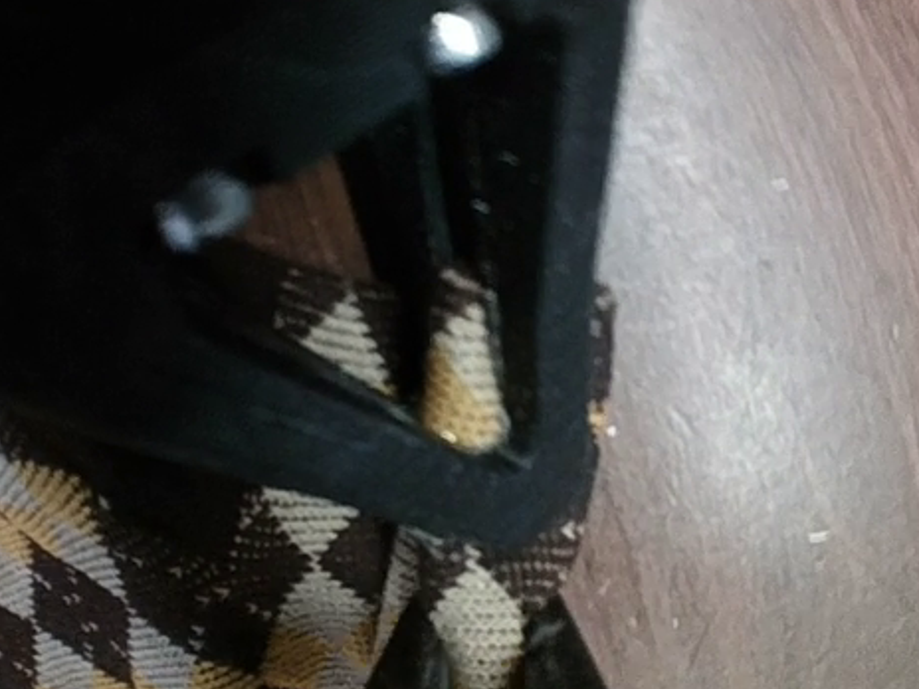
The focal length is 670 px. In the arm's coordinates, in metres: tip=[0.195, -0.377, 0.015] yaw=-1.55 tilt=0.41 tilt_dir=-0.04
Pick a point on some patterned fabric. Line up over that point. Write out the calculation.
Patterned fabric: pixel (32, 581)
Where the gripper would land: (485, 621)
Error right in the image ≈ -0.082 m
Error up in the image ≈ -0.003 m
Image right, in the arm's axes = (cos(yaw), sin(yaw)) = (cos(-1.55), sin(-1.55)) = (0.021, -1.000)
Image up, in the arm's axes = (-sin(yaw), cos(yaw)) = (1.000, 0.021)
Move = error right × image right + error up × image up = -0.082 × (0.021, -1.000) + (-0.003) × (1.000, 0.021) = (-0.005, 0.082) m
Target = tip + move = (0.195, -0.377) + (-0.005, 0.082) = (0.190, -0.295) m
Distance to move = √((-0.005)² + 0.082²) = 0.082 m
Lined up before moving (within 0.02 m)? 0.082 ≥ 0.02, so no
